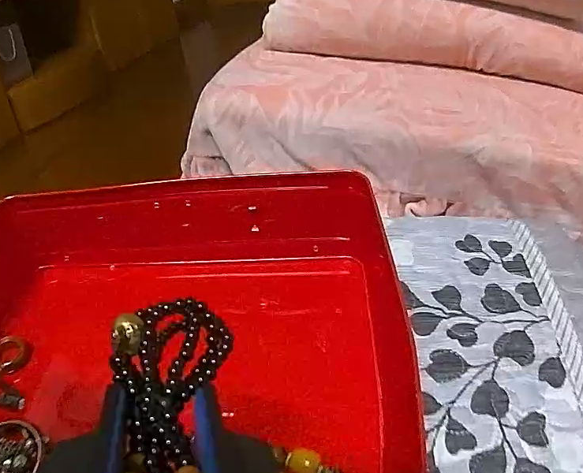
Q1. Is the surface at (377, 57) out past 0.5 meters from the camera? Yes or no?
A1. yes

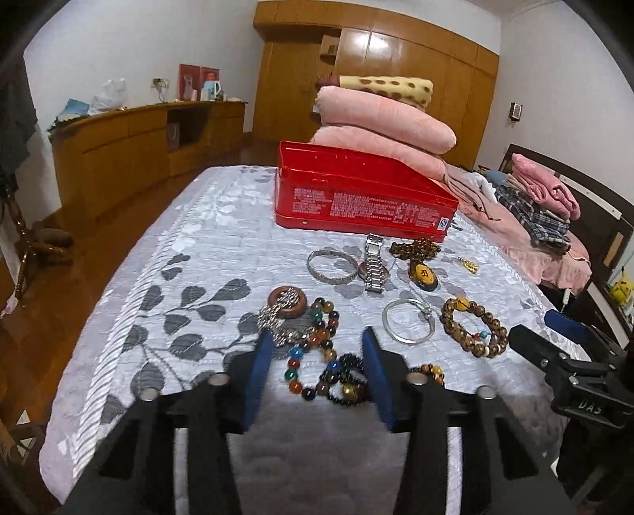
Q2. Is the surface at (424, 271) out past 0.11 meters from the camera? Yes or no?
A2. yes

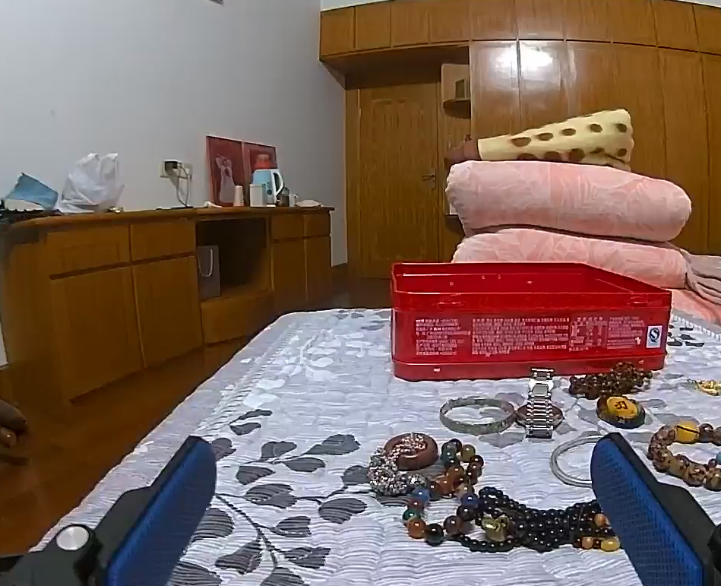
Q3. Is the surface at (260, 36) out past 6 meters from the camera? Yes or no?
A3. no

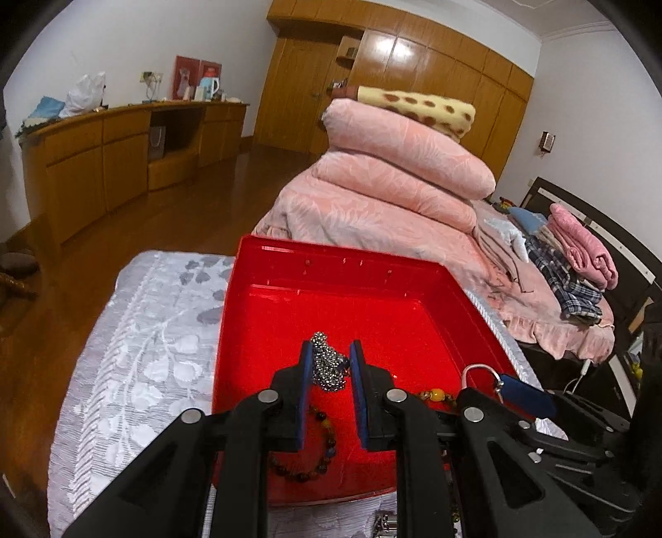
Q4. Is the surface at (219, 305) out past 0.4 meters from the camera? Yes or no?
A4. no

